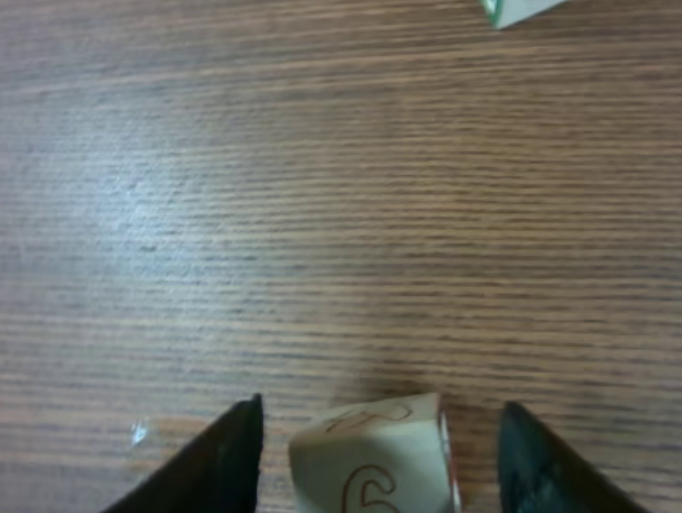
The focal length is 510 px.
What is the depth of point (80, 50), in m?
0.150
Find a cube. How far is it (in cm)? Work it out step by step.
Pixel: (372, 468)
Edges: (294, 478), (449, 456)
Apparent size = √((449 − 294)² + (478 − 456)²) = 157 px
Actual size ≈ 2.8 cm
Distance from the camera = focal length × actual size ÷ apparent size = 510 × 2.8 ÷ 157 = 9.1 cm
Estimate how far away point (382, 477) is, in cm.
8.9
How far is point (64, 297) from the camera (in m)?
0.143
